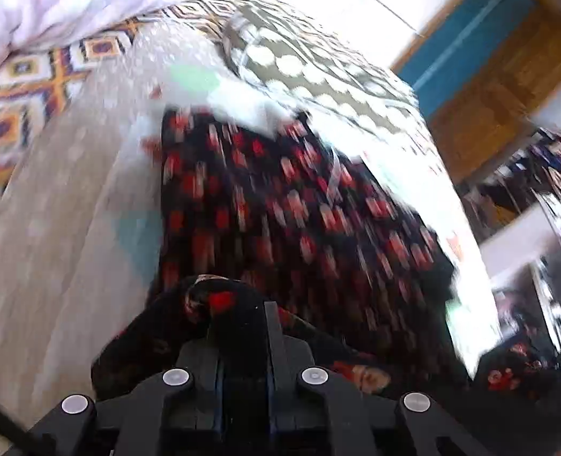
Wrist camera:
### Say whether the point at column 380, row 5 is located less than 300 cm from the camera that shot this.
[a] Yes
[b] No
a

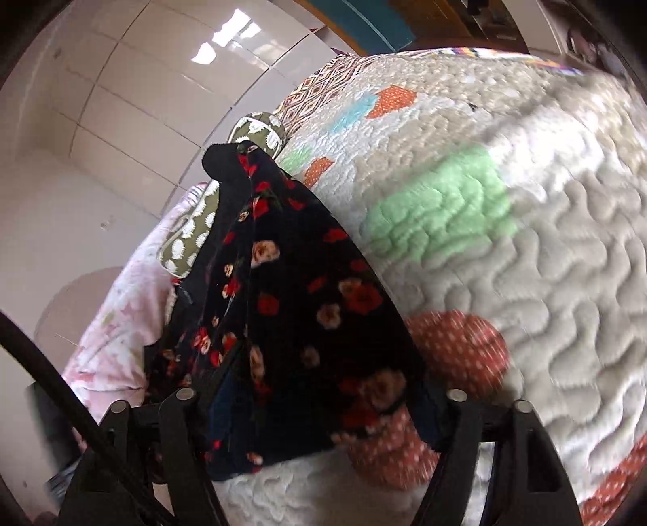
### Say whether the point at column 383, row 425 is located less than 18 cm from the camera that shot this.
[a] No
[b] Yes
b

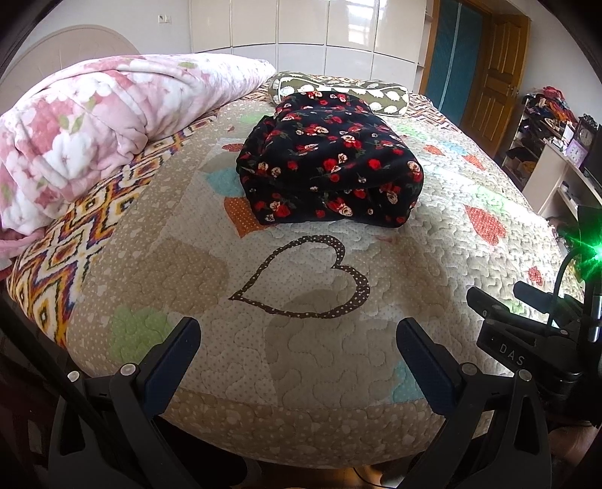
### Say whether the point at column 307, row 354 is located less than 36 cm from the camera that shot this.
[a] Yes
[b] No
a

